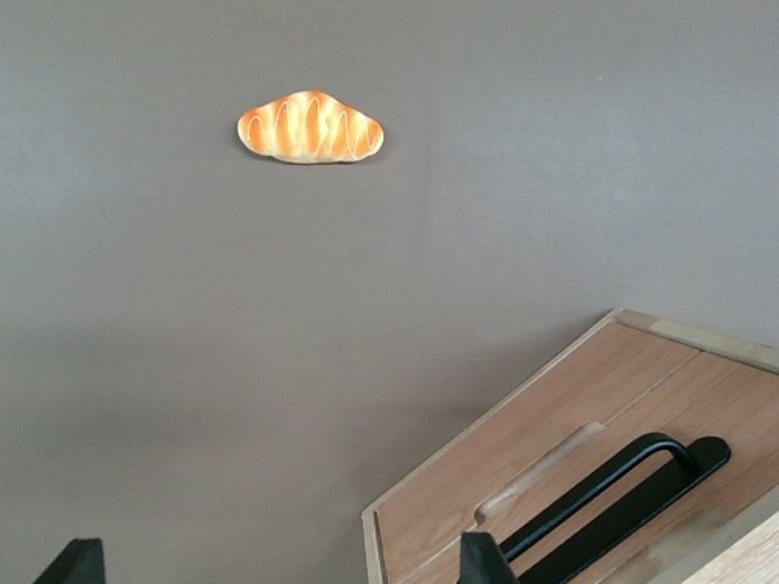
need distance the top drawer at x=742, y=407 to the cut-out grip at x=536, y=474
about 15.1 cm
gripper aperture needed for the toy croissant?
about 6.5 cm
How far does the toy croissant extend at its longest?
about 13.4 cm
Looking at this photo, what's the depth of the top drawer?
about 37.0 cm
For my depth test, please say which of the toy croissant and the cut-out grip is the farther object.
the toy croissant
